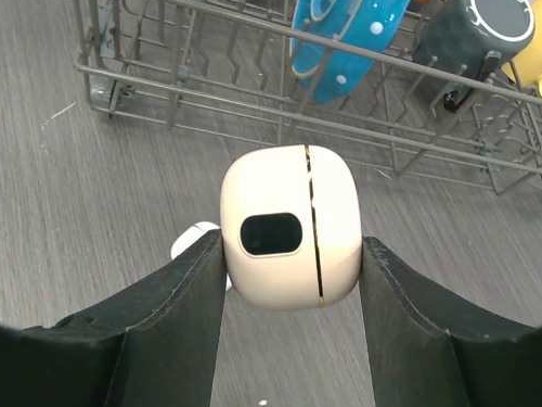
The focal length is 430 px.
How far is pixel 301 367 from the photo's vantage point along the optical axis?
0.315 m

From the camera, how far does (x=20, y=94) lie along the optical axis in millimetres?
355

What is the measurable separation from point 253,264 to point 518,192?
0.437m

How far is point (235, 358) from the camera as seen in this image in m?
0.306

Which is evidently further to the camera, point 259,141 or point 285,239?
point 259,141

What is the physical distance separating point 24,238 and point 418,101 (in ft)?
1.312

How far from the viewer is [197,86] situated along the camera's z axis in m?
0.406

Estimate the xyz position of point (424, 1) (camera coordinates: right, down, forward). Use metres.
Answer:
(0.196, -0.258, 0.522)

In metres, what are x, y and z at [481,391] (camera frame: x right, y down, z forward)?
(0.027, 0.024, 0.053)

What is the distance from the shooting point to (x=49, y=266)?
0.303 meters

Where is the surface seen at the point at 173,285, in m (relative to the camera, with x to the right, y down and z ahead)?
(-0.022, 0.018, 0.097)

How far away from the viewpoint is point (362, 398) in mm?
316

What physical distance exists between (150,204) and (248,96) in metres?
0.150

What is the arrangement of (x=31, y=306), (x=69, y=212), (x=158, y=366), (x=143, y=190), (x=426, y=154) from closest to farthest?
(x=158, y=366)
(x=31, y=306)
(x=69, y=212)
(x=143, y=190)
(x=426, y=154)

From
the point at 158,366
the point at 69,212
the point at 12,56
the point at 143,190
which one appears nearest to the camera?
the point at 158,366

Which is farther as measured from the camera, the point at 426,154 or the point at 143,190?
the point at 426,154

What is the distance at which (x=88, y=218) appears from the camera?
32.4 cm

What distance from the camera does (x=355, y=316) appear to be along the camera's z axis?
344 mm

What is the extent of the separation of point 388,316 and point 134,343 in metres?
0.055

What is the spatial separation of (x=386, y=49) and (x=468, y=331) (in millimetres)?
473

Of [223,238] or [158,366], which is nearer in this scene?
[158,366]

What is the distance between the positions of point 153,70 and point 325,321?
10.75 inches

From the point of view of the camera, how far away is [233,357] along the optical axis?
0.307m
